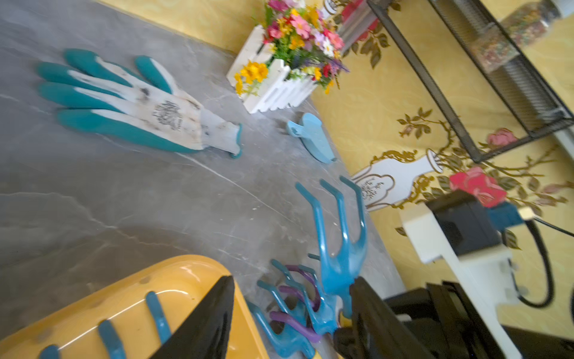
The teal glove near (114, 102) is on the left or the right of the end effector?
left
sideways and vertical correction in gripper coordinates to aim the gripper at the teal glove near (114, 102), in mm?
left by 198; up by 53
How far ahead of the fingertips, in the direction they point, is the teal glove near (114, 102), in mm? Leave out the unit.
176
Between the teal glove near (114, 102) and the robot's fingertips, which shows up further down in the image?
the robot's fingertips
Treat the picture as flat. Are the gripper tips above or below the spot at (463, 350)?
above
